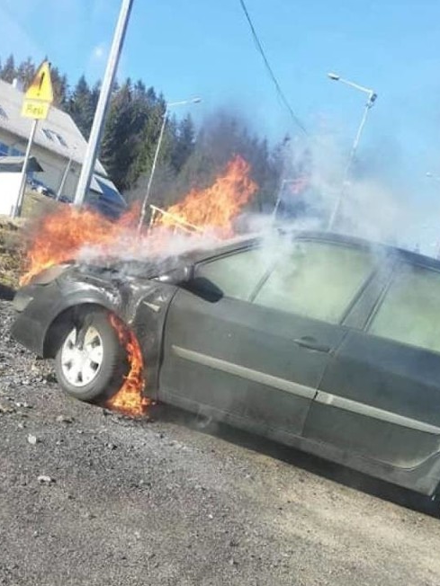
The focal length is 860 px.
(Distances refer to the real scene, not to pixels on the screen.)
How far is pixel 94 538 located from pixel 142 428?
2.14 metres

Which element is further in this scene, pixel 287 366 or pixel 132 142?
pixel 132 142

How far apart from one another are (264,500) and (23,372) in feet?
8.70

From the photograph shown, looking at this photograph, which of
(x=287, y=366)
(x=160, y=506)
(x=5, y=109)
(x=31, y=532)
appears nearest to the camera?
(x=31, y=532)

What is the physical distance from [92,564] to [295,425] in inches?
91.8

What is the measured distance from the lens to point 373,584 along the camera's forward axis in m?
4.45

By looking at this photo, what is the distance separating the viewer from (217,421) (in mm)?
6381

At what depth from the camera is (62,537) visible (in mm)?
4086

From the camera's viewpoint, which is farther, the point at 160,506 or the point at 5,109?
the point at 5,109

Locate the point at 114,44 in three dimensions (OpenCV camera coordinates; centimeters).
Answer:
(-179, -418, 1491)

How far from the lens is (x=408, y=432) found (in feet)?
18.6

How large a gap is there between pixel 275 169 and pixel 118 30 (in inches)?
215

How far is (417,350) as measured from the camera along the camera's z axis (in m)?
5.86

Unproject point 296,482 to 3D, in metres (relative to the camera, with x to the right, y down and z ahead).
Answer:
(0.53, 1.30, 5.91)

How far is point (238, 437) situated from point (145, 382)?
849 mm

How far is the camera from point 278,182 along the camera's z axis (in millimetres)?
10634

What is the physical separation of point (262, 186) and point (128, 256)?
369 cm

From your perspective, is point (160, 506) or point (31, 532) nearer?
point (31, 532)

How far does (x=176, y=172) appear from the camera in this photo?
1244cm

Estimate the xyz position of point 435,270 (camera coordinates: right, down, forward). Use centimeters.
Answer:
(151, -15, 618)

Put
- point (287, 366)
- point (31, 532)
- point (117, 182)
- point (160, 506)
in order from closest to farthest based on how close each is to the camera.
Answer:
point (31, 532)
point (160, 506)
point (287, 366)
point (117, 182)

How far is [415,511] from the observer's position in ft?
19.7

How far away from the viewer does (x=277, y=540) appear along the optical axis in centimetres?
472
